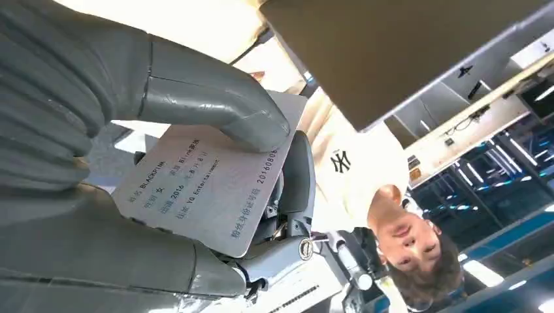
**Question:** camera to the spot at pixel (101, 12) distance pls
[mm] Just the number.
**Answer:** 286

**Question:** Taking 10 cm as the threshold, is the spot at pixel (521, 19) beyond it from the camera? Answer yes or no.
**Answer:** yes

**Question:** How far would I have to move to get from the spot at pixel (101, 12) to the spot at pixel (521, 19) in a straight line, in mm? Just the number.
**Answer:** 361

